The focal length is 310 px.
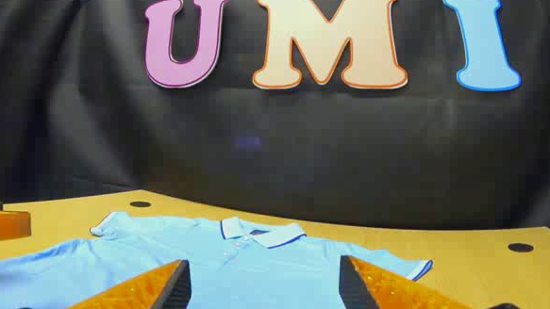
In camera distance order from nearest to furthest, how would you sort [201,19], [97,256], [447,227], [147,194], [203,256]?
[97,256], [203,256], [447,227], [201,19], [147,194]

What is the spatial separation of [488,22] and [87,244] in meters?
0.995

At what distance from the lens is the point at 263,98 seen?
2.308ft

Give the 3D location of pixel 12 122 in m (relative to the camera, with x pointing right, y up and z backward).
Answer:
(-0.784, 0.084, -0.641)

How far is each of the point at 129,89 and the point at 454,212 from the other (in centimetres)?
92.3

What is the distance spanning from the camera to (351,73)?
64.7 cm

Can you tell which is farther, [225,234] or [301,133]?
[301,133]

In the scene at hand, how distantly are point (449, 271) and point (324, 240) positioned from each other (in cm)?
24.2

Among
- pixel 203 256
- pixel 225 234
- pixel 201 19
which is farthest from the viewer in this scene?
pixel 201 19

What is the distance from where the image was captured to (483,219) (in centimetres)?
57.7

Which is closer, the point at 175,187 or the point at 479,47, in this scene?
the point at 479,47

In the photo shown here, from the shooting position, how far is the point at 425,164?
2.000ft

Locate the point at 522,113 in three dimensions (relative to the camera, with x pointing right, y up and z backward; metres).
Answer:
(0.580, 0.092, -0.523)

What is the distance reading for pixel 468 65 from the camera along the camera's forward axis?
56.2cm

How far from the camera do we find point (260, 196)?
29.36 inches

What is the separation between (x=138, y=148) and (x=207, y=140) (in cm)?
23.4

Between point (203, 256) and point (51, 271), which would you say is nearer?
point (51, 271)

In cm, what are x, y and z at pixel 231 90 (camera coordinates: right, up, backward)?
(-10.7, 17.7, -72.0)

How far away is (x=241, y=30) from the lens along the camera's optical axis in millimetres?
700

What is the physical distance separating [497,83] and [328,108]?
41.9cm

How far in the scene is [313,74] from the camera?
2.196 ft

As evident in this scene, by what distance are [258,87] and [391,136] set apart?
33.8cm

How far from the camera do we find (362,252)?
18.70 inches
